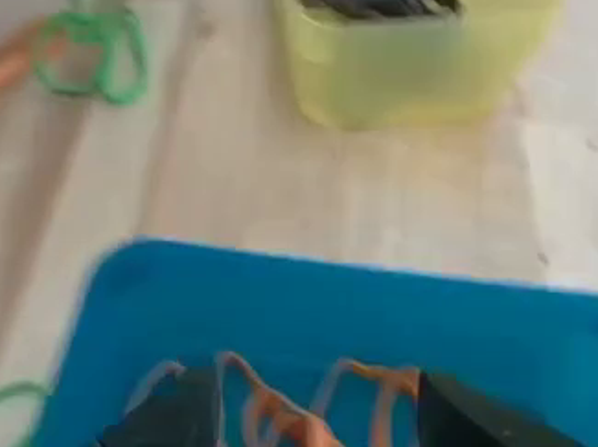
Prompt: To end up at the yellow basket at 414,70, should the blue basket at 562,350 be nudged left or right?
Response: left

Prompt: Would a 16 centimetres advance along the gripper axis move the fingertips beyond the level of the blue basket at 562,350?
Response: yes

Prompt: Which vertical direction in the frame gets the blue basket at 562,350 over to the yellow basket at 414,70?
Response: up

